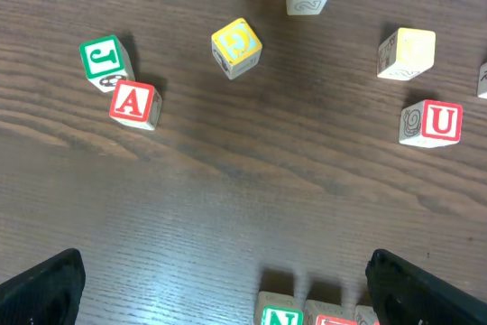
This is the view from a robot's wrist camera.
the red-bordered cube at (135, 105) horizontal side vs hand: left
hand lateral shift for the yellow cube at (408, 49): 0.14 m to the right
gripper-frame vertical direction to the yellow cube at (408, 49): up
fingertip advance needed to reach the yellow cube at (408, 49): 0.17 m
